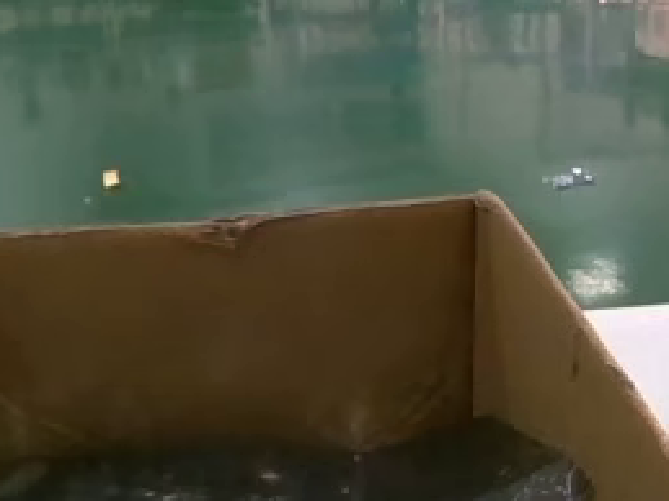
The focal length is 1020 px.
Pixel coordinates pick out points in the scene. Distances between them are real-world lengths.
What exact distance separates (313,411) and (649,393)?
208 millimetres

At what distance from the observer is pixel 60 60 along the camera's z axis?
377.4 centimetres

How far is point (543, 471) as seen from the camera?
0.353 metres

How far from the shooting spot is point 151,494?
0.413 meters

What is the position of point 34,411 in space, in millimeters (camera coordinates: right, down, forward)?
(-130, 69, 441)

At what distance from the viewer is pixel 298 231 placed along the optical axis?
1.379 feet

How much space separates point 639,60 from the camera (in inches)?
136.73

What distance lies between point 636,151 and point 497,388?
8.284 ft

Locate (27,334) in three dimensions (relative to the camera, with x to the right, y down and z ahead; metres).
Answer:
(-0.130, 0.035, 0.425)

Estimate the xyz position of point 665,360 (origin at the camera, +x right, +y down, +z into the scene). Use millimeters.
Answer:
(184, 60, 594)

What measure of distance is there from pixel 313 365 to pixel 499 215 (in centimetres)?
10.6

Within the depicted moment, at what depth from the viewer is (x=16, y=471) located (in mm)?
438

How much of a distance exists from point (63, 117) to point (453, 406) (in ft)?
9.736

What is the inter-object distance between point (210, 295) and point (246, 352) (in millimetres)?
31

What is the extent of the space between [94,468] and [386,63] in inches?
127.19

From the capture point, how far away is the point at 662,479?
28.0cm

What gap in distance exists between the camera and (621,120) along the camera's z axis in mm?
3027

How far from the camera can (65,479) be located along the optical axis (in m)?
0.428
